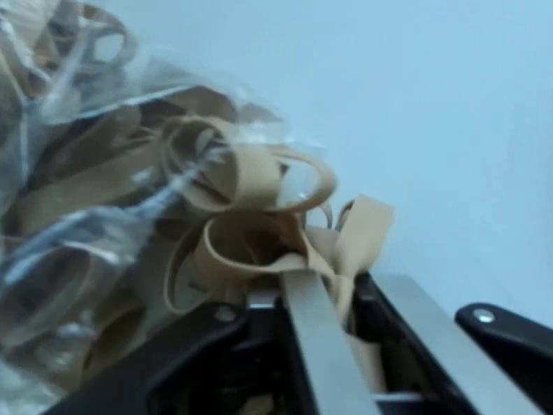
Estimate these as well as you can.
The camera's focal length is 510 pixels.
**Question:** distance camera the spot at pixel x=321, y=18
Reply in plain English.
**Answer:** Roughly 185 millimeters from the viewpoint.

**Question:** What's the camera's distance to the spot at pixel x=236, y=81? Reply in plain English.
**Answer:** Close to 190 millimeters.

**Question:** Distance from the spot at pixel x=321, y=18 to the spot at pixel x=146, y=97? Reply in plain English.
**Answer:** approx 69 millimeters

